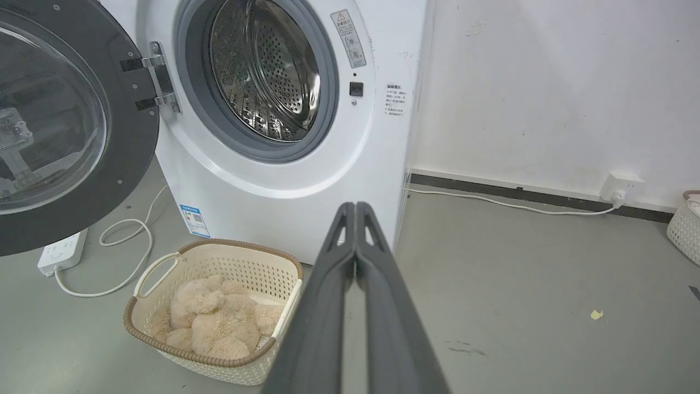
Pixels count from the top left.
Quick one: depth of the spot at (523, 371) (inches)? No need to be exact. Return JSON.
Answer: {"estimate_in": 21}
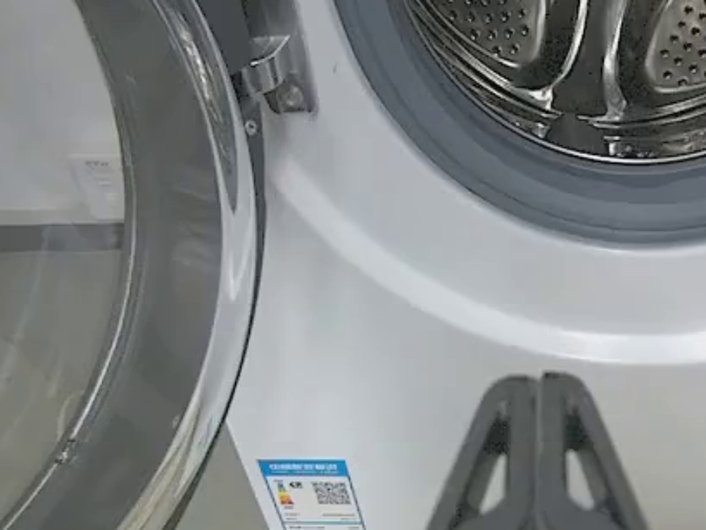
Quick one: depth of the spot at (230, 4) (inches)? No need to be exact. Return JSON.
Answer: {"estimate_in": 17}
